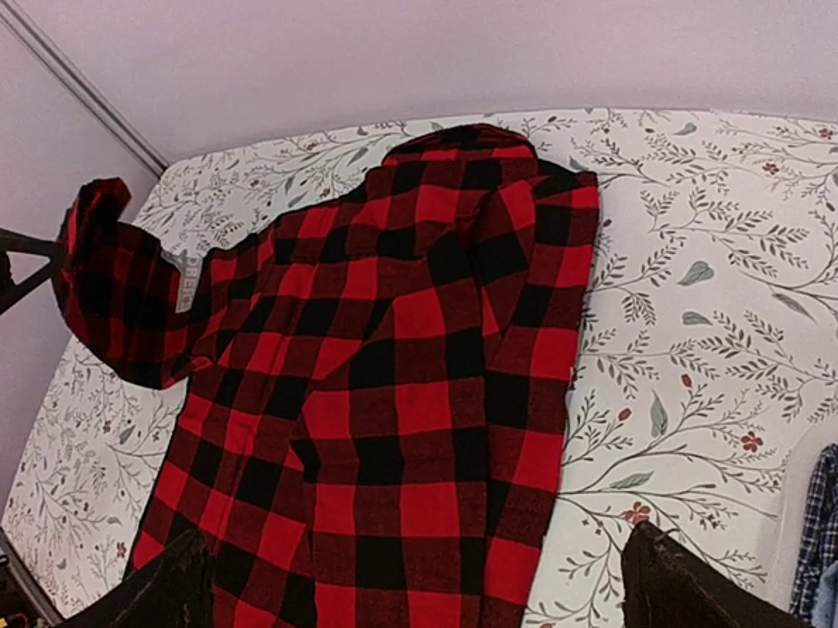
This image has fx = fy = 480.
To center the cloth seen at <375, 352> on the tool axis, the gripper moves 2.7 cm left and 9.7 cm down.
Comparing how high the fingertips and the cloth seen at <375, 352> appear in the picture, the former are lower.
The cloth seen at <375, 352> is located 27.8 cm from the end effector's fingertips.
